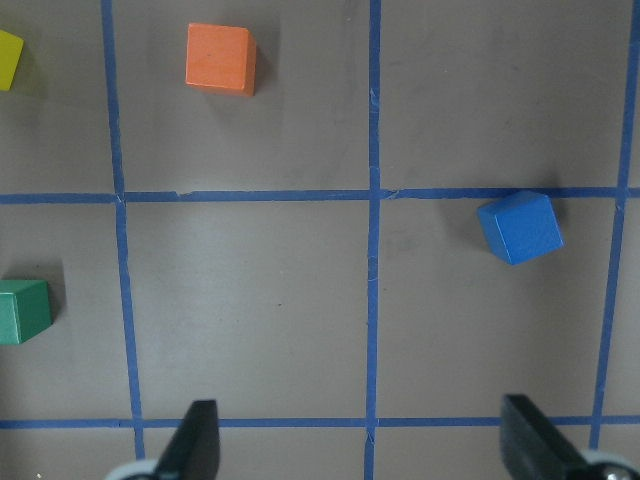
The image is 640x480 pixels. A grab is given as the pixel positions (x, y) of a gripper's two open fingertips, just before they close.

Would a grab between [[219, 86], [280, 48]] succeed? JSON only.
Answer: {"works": false, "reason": "finger_hits_object"}

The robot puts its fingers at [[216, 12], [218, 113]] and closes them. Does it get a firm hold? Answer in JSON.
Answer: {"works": true}

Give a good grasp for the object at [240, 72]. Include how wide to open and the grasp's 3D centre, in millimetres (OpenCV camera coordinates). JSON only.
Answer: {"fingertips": [[185, 59], [265, 67]], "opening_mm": 71, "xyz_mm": [-89, -153, 407]}

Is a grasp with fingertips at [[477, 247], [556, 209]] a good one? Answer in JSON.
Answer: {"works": true}

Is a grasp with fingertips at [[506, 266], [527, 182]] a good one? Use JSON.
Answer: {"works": true}

